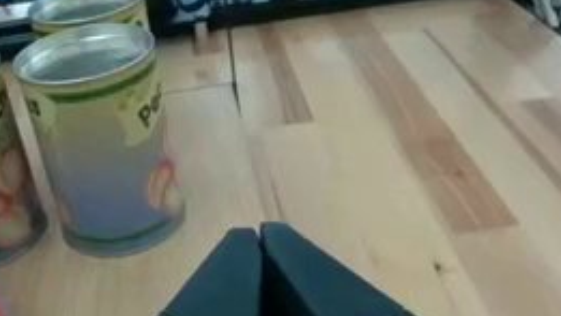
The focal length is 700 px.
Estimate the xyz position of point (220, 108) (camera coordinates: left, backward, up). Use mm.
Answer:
(42, -473, 34)

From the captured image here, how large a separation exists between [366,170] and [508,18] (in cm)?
28.8

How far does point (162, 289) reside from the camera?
0.327 m

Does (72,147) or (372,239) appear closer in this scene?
(72,147)

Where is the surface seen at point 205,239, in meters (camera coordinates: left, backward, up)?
(0.039, -0.355, -0.041)

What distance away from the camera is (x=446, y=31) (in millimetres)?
667

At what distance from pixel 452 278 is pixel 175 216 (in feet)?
0.497

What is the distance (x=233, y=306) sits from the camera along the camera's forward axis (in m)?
0.077

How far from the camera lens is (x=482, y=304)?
0.370 meters

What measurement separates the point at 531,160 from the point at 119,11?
28.3 centimetres

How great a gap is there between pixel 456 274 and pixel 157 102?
0.185 metres

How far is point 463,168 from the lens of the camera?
18.68 inches

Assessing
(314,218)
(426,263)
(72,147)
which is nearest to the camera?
(72,147)

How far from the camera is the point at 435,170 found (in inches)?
18.66

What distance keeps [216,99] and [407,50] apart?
225mm

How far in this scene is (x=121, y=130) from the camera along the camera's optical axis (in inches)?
12.39

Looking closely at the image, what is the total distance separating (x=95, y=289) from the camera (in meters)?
0.329

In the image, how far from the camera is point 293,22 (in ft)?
2.345

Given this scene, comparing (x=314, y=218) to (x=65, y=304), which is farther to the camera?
(x=314, y=218)

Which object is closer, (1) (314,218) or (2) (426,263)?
(2) (426,263)

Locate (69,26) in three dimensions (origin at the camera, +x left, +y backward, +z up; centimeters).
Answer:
(11.0, -35.0, 6.8)

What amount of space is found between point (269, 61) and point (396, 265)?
295 millimetres

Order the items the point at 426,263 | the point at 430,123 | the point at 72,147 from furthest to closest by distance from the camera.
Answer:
1. the point at 430,123
2. the point at 426,263
3. the point at 72,147
